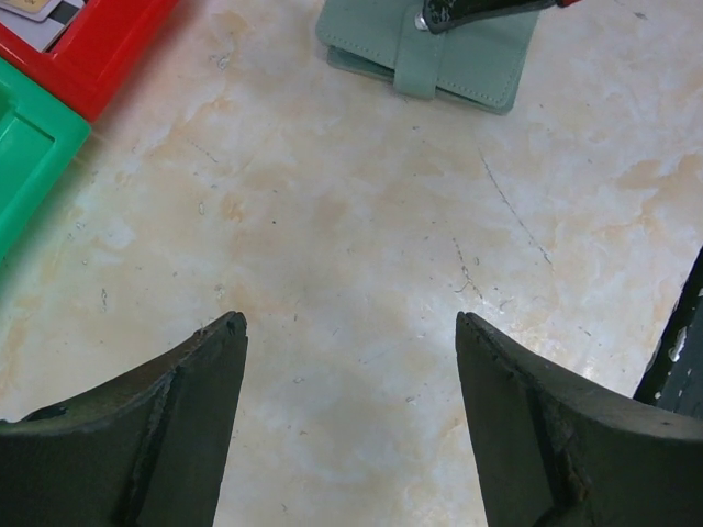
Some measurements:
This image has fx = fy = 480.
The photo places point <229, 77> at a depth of 26 cm.
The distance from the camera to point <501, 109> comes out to 25 cm.
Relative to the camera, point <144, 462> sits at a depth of 8 cm.
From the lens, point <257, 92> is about 25 cm away.
